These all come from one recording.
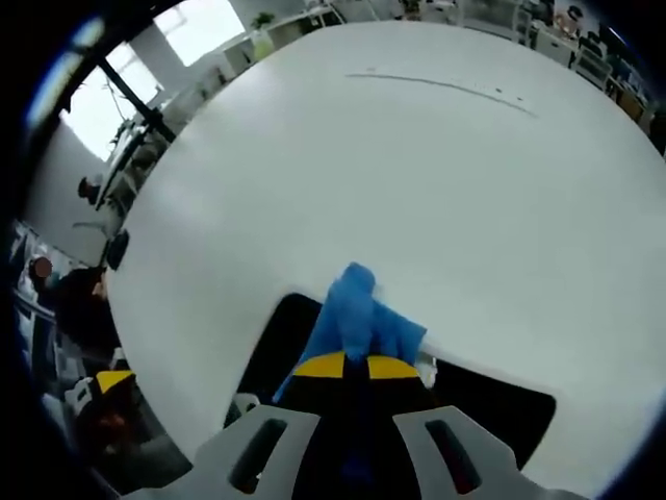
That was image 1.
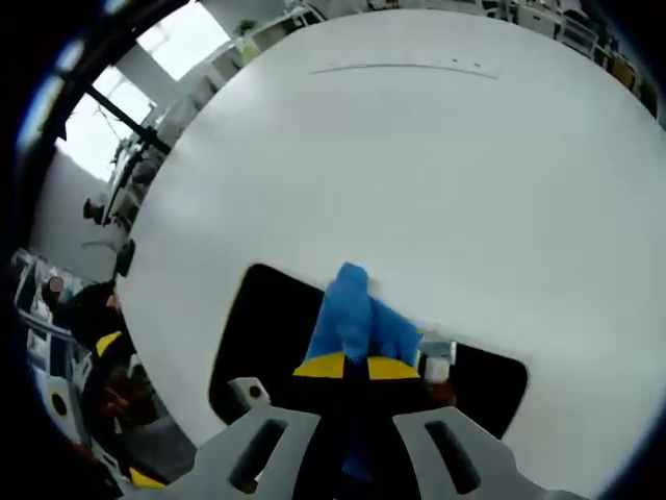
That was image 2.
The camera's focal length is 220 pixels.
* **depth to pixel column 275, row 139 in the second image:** 24 centimetres
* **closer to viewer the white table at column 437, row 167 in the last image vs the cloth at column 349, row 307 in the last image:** the cloth
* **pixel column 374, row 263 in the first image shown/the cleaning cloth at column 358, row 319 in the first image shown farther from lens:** pixel column 374, row 263 in the first image shown
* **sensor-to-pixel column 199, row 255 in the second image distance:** 22 centimetres
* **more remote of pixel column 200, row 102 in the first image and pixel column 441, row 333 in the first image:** pixel column 200, row 102 in the first image
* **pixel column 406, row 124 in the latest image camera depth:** 18 centimetres
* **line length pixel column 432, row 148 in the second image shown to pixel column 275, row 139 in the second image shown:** 19 centimetres
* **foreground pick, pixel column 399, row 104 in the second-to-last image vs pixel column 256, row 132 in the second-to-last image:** pixel column 399, row 104 in the second-to-last image
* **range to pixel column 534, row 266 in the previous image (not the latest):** 12 centimetres
